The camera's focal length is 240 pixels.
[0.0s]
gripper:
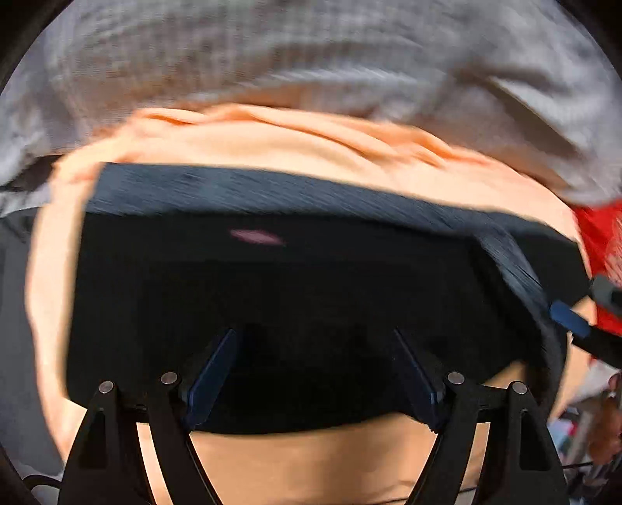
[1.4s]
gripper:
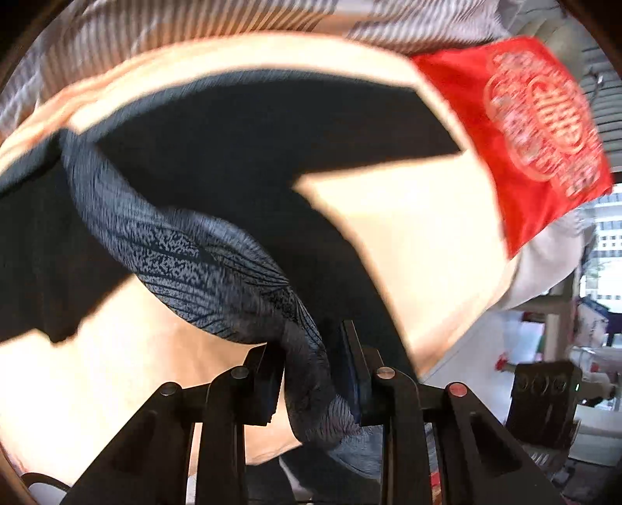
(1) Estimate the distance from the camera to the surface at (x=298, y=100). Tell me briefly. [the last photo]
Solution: It's about 19.3 centimeters away.
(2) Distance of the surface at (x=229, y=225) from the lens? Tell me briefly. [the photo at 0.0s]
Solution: I'd say 16.2 centimeters.
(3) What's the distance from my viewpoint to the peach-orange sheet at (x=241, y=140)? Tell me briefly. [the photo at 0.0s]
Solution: The depth is 18.1 centimeters.
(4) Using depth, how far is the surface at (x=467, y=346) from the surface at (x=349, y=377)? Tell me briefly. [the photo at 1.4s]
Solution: I'd say 153.1 centimeters.
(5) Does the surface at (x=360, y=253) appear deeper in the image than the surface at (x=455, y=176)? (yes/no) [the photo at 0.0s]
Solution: no
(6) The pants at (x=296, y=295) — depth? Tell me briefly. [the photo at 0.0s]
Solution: Depth: 16.0 centimeters.
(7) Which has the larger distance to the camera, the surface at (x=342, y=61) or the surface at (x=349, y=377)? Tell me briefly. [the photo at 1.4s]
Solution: The surface at (x=342, y=61), it's more distant.
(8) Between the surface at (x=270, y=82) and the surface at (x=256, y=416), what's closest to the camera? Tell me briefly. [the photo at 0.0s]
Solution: Should be the surface at (x=256, y=416).
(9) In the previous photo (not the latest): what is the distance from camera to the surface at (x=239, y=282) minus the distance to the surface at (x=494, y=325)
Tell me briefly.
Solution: About -4.2 centimeters.
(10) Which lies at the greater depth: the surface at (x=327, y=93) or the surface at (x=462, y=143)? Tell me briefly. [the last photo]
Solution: It would be the surface at (x=462, y=143).
